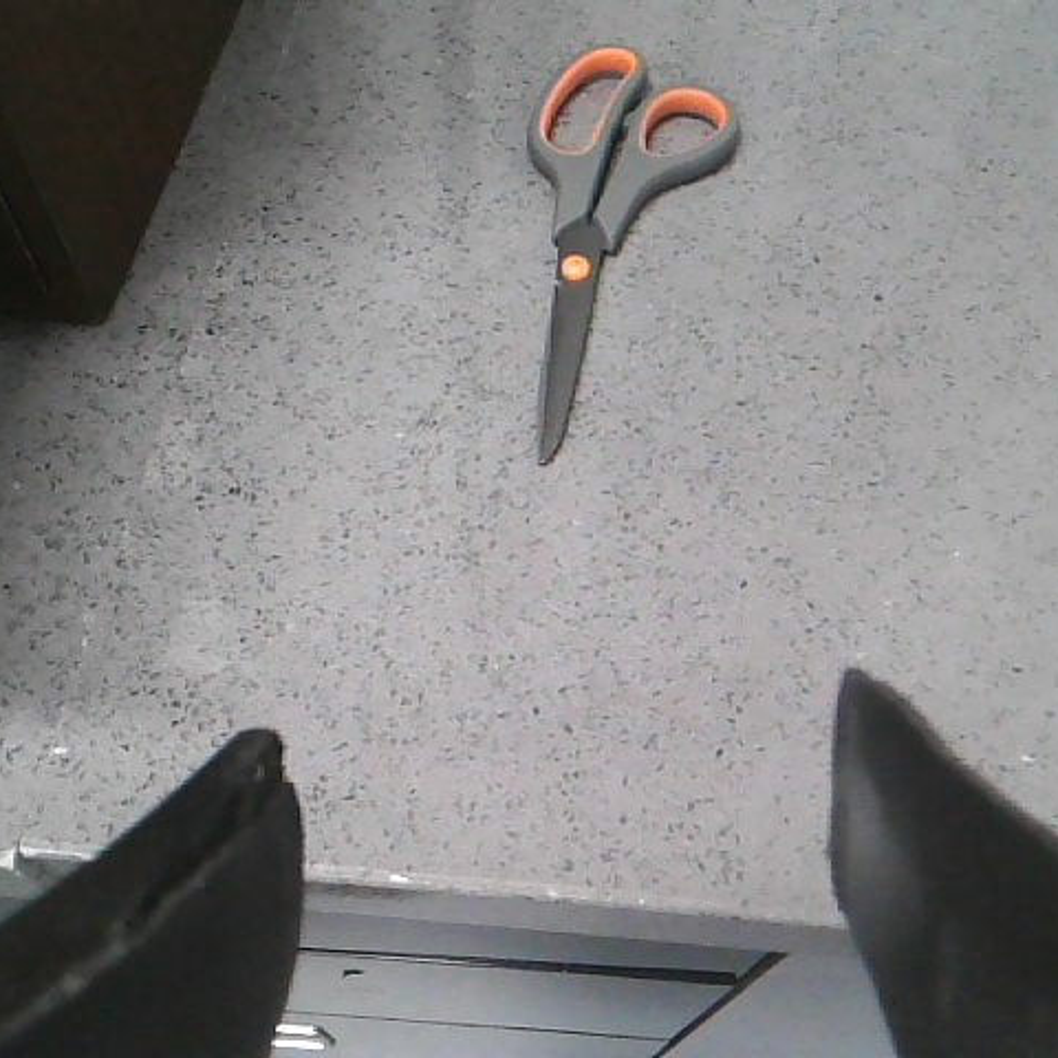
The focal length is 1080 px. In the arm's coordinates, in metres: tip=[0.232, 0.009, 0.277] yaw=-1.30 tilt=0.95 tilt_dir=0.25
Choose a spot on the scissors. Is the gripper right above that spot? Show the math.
Scissors: at (605, 186)
Going straight down, the gripper lands at: (559, 1044)
Offset right in the image ≈ 0.021 m
Offset up in the image ≈ 0.286 m
Image right, in the arm's axes = (cos(yaw), sin(yaw)) = (cos(-1.30), sin(-1.30)) = (0.267, -0.964)
Image up, in the arm's axes = (-sin(yaw), cos(yaw)) = (0.964, 0.267)
Move = offset right · image right + offset up · image up = 0.021 · (0.267, -0.964) + 0.286 · (0.964, 0.267) = (0.281, 0.056) m
Goal = tip + move = (0.232, 0.009) + (0.281, 0.056) = (0.513, 0.065) m
Distance to move = √(0.281² + 0.056²) = 0.287 m
Lined up (within 0.02 m)? 0.287 ≥ 0.02, so no
